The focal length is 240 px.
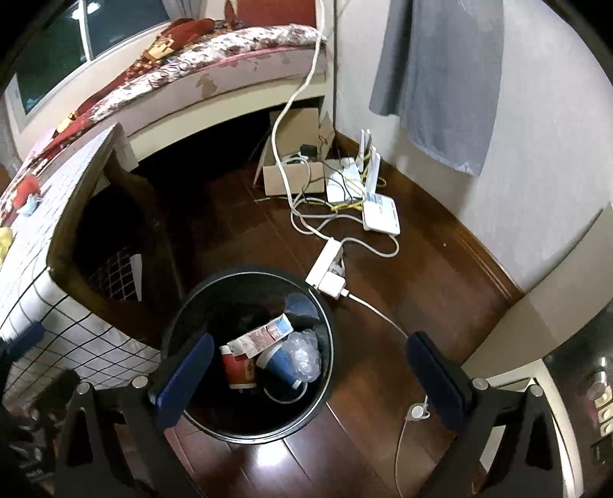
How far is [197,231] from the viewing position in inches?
28.20

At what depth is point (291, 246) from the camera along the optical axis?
0.66m

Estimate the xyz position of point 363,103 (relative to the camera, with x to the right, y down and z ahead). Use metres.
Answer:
(0.195, -0.567, 0.672)

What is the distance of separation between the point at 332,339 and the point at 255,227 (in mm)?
522

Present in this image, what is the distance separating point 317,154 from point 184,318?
753 mm

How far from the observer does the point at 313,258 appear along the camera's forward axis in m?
0.64

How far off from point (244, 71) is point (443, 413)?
2.723 ft

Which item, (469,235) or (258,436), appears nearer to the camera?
(258,436)

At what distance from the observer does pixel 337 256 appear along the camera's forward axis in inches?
22.18

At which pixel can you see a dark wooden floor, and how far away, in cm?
(421, 268), 59.7 cm

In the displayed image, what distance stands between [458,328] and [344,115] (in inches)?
33.39

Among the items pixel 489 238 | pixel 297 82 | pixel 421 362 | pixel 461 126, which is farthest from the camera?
pixel 297 82

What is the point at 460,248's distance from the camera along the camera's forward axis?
1.977 feet

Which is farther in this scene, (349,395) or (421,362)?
(349,395)

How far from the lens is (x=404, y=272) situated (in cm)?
59.2

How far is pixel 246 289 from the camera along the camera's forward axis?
364 millimetres

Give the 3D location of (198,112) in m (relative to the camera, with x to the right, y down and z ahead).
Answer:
(-0.339, -0.471, 0.556)

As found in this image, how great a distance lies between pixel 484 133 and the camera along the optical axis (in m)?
0.27
